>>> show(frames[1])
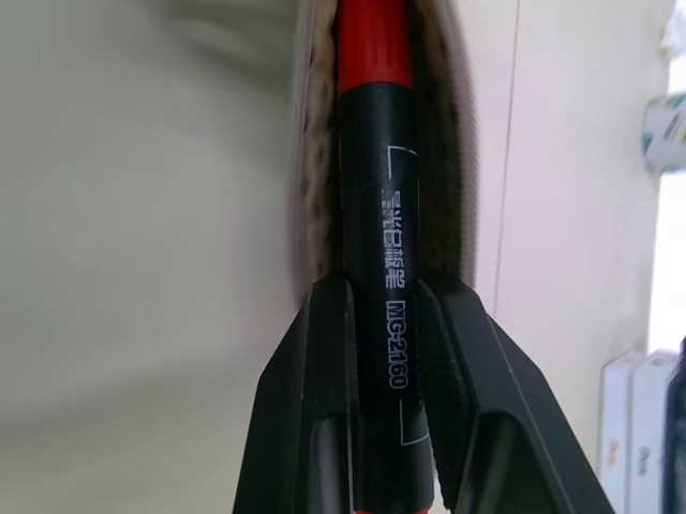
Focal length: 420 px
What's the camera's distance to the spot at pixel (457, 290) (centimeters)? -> 8.1
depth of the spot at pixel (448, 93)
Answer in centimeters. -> 9.1
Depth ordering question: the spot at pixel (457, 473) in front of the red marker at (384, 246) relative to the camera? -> yes
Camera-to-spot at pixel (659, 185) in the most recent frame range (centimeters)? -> 54.6
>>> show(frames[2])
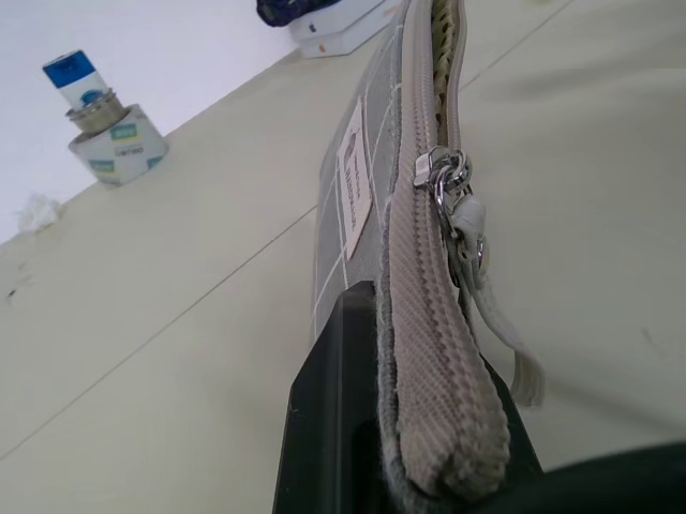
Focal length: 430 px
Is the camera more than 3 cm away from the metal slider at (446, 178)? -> yes
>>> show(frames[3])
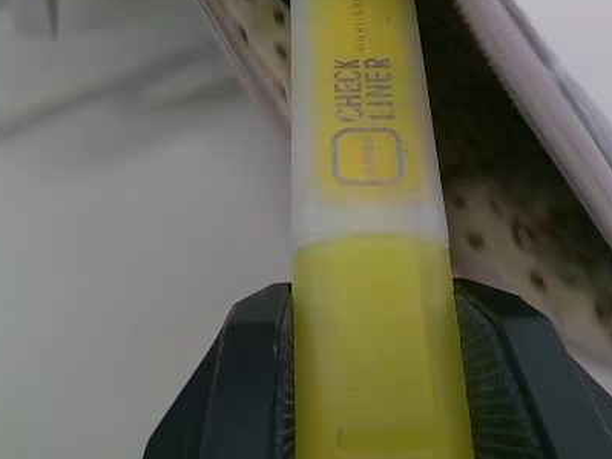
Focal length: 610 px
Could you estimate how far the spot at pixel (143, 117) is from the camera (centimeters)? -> 17.9
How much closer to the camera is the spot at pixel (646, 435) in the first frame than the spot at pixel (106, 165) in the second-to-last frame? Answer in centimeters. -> 7.0
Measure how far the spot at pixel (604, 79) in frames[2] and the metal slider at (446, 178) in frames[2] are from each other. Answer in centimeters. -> 24.8
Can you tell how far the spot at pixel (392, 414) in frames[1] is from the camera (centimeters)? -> 8.5
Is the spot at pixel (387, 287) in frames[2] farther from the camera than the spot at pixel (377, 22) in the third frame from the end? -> no
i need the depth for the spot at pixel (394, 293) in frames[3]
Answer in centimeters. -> 8.8
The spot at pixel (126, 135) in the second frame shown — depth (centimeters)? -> 49.3
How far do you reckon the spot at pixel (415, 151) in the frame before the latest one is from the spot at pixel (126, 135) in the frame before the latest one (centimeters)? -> 50.3
